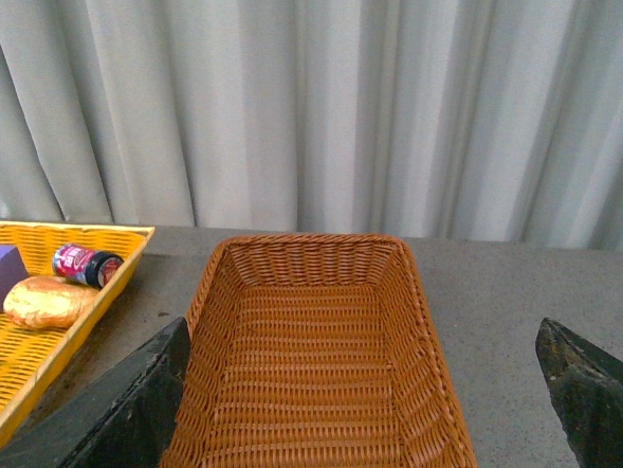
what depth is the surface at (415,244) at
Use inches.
It's roughly 26.8 inches from the lens.
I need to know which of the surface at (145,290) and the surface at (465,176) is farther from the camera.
Probably the surface at (465,176).
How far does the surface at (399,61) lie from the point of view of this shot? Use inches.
Looks like 23.5 inches.
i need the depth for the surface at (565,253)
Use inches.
Depth: 25.6 inches.
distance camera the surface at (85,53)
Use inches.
It's about 23.7 inches away.
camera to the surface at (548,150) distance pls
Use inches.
25.4 inches or so.
